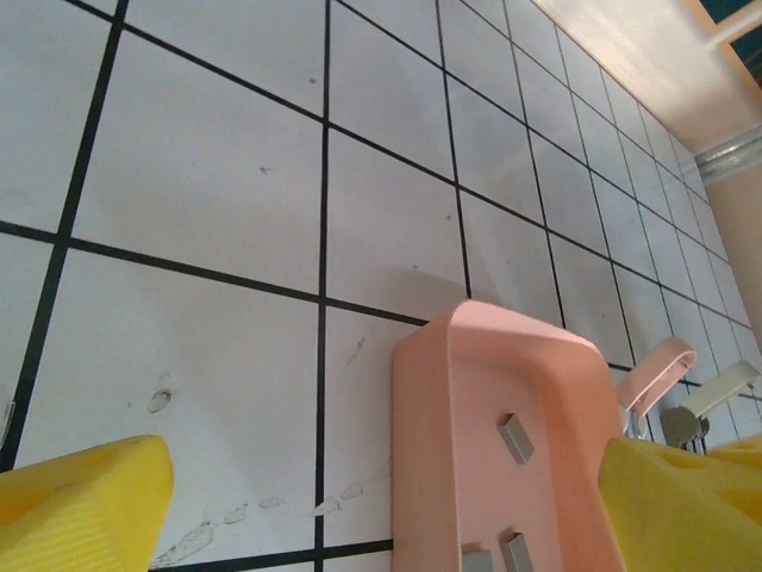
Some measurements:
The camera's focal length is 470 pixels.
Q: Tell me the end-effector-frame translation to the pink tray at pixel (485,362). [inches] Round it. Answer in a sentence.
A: Move 2 in right, 3 in down and 6 in forward.
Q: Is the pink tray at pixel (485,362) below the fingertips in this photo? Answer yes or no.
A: No.
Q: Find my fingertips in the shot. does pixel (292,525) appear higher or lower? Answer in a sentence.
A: In the shot, pixel (292,525) appears lower than the fingertips.
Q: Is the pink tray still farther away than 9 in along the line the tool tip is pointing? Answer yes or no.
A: no
